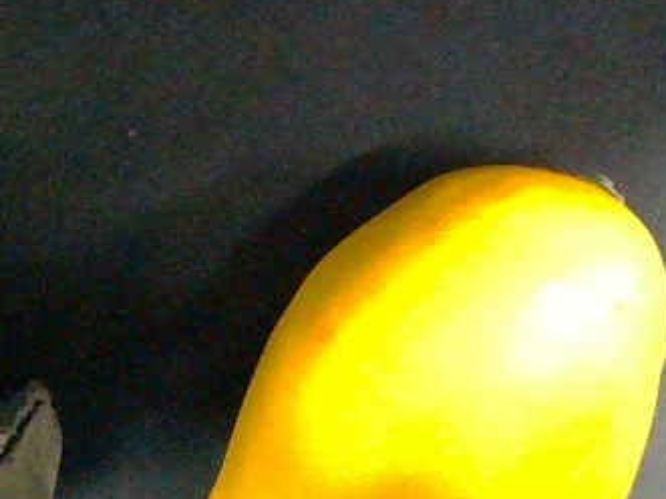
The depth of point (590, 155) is 7 in.
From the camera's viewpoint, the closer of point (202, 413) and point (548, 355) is point (548, 355).
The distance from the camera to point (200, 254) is 6 in.
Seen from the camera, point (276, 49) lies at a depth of 7 in.
